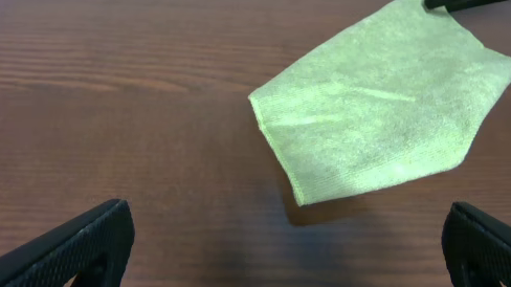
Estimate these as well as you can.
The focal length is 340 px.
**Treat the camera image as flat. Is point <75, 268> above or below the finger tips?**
below

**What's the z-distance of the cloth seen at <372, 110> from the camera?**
approx. 31.2 cm

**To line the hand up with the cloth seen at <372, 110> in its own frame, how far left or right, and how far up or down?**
right 8.0 cm, then down 7.4 cm

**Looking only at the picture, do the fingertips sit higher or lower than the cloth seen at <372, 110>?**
lower

